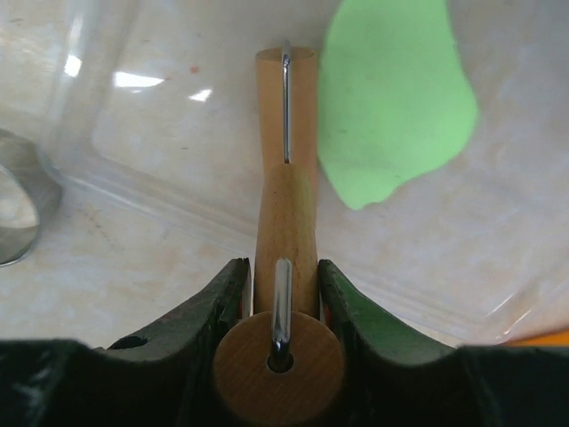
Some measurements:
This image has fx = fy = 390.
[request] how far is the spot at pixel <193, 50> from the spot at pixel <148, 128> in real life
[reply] 5.0 cm
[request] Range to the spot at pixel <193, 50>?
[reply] 19.8 cm
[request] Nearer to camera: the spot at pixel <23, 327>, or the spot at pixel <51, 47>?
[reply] the spot at pixel <51, 47>
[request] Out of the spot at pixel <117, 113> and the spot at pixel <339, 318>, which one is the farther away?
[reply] the spot at pixel <117, 113>
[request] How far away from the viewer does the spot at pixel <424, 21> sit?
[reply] 19.9 cm
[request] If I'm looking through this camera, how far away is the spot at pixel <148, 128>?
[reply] 21.7 cm
